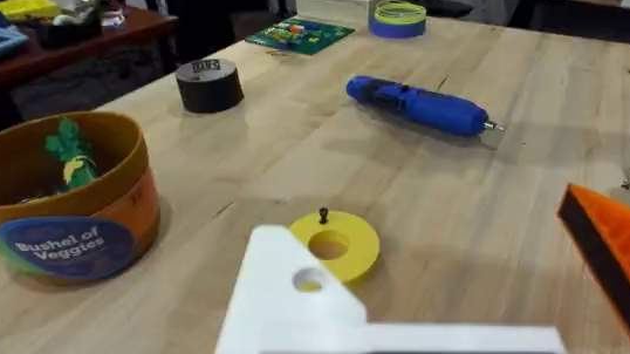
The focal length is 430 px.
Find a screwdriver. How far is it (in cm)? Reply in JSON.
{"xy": [449, 113], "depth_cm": 53.4}
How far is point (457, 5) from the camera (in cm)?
133.2
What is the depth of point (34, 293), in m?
0.354
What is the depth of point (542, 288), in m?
0.357
